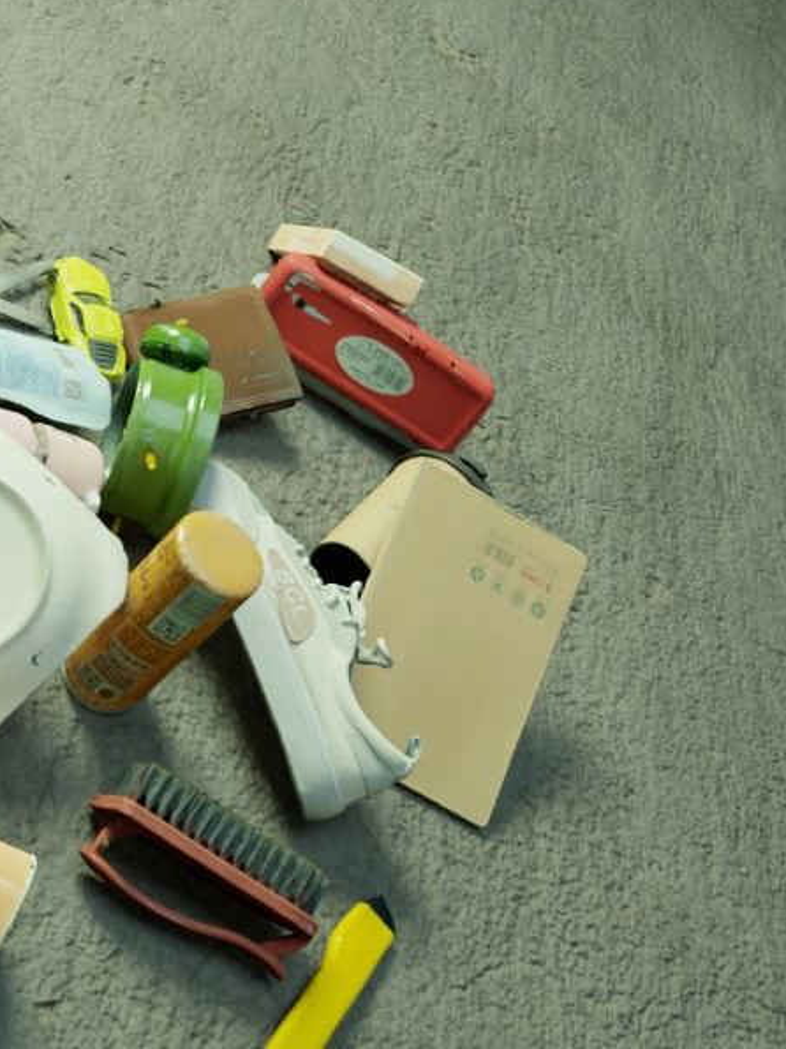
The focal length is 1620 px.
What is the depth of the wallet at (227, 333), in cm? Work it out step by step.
Edges: (130, 359), (275, 324)
Actual size across the view ≈ 11.0 cm
Apparent size = √((275 - 130)² + (359 - 324)²) = 149 px
Distance from the camera = focal length · actual size / apparent size = 1620 · 11.0 / 149 = 119.6 cm
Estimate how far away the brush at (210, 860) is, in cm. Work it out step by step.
Edges: (91, 800), (313, 940)
Actual size across the view ≈ 14.8 cm
Apparent size = √((313 - 91)² + (940 - 800)²) = 262 px
Distance from the camera = focal length · actual size / apparent size = 1620 · 14.8 / 262 = 91.5 cm
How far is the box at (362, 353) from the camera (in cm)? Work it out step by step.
Edges: (257, 285), (473, 430)
Actual size across the view ≈ 20.6 cm
Apparent size = √((473 - 257)² + (430 - 285)²) = 260 px
Distance from the camera = focal length · actual size / apparent size = 1620 · 20.6 / 260 = 128.4 cm
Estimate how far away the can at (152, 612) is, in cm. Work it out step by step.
Edges: (244, 529), (75, 699)
Actual size across the view ≈ 14.0 cm
Apparent size = √((244 - 75)² + (699 - 529)²) = 240 px
Distance from the camera = focal length · actual size / apparent size = 1620 · 14.0 / 240 = 94.5 cm
